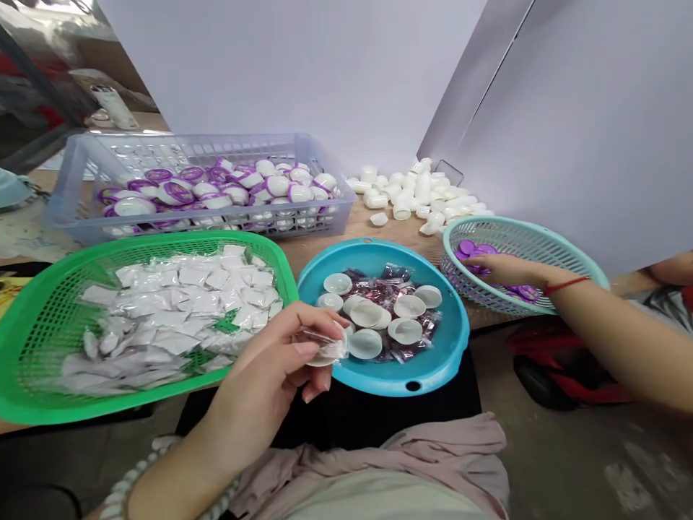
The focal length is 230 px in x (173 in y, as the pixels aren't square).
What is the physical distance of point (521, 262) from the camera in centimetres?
32.5

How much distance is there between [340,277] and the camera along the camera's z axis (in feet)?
1.224

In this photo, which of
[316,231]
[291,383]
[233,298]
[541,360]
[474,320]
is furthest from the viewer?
[541,360]

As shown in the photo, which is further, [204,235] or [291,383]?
[204,235]

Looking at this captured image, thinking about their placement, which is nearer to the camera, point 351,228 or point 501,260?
point 501,260

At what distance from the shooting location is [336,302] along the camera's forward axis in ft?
1.099

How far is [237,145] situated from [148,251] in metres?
0.351

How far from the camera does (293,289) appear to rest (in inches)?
11.70

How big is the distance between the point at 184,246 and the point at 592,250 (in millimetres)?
1972

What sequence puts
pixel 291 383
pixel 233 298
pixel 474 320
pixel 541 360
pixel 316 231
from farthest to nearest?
1. pixel 541 360
2. pixel 316 231
3. pixel 474 320
4. pixel 233 298
5. pixel 291 383

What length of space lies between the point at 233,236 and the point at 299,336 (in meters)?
0.269

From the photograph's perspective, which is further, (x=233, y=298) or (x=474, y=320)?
(x=474, y=320)

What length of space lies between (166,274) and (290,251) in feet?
0.688

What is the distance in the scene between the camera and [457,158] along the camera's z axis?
2.558 feet

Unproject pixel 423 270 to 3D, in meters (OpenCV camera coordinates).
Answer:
(0.131, 0.023, 0.375)

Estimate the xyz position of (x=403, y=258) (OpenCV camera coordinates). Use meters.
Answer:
(0.099, -0.003, 0.385)

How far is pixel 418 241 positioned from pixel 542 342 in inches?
42.27

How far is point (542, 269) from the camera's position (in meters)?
0.301

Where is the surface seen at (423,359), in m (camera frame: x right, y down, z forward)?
(0.098, 0.168, 0.277)

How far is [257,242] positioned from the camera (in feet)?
1.185

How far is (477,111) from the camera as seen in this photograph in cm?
59.7

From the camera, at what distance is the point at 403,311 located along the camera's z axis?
33.5 cm

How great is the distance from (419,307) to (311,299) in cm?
16.3
